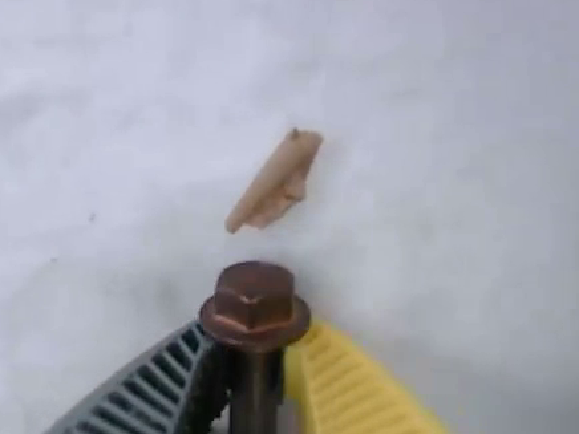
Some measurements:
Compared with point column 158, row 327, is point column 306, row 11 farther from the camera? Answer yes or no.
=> No.
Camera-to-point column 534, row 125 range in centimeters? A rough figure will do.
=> 12
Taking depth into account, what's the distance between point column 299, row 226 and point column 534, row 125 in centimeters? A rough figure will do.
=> 5
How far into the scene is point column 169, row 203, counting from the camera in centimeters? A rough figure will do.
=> 13
